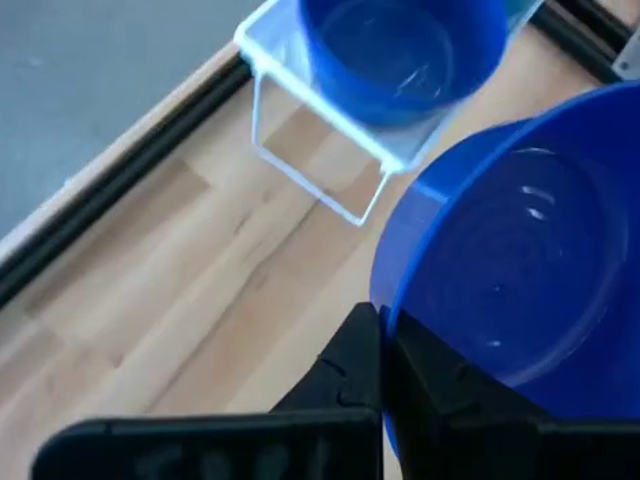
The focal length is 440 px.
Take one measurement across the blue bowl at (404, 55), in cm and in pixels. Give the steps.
Actual size ≈ 10.5 cm
Edges: (311, 62), (498, 62)
Size in the image = 498 - 311 = 187 px
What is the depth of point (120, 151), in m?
0.374
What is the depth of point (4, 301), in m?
0.339
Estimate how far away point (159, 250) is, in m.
0.375
